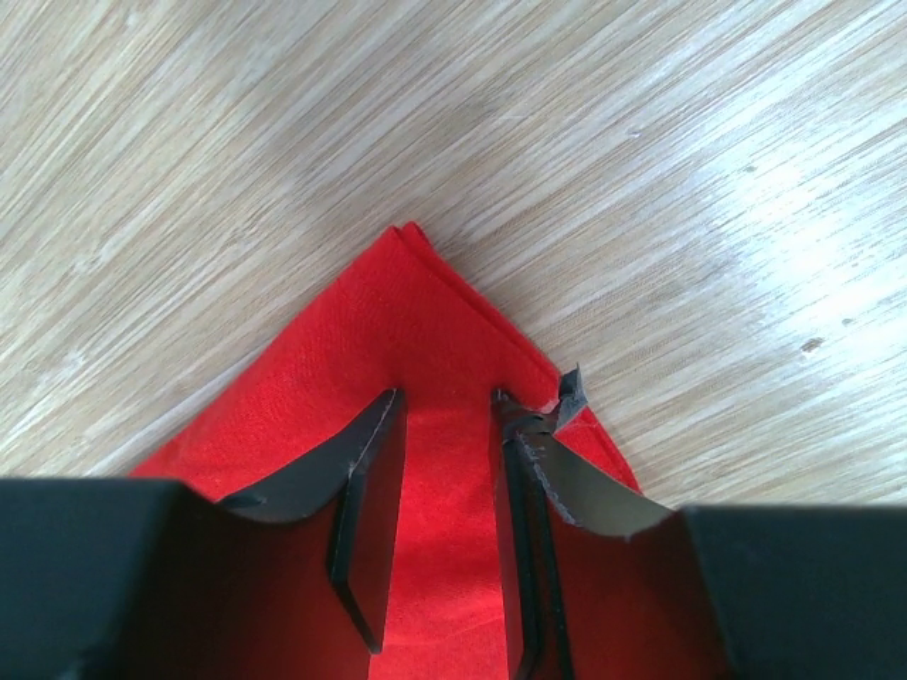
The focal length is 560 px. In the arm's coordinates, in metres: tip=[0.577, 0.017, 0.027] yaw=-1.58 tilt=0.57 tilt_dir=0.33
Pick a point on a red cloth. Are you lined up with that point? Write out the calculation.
Red cloth: at (398, 322)
Spot straight below the gripper: (448, 399)
Error right in the picture ≈ -0.013 m
Error up in the picture ≈ 0.022 m
Picture right, in the arm's axes = (cos(yaw), sin(yaw)) = (cos(-1.58), sin(-1.58)) = (-0.009, -1.000)
Picture up, in the arm's axes = (-sin(yaw), cos(yaw)) = (1.000, -0.009)
Move = error right × picture right + error up × picture up = -0.013 × (-0.009, -1.000) + 0.022 × (1.000, -0.009) = (0.022, 0.013) m
New position = tip + move = (0.577, 0.017) + (0.022, 0.013) = (0.599, 0.030) m
Length of the move = √(0.022² + 0.013²) = 0.026 m
Lined up (within 0.02 m)? 0.026 ≥ 0.02, so no
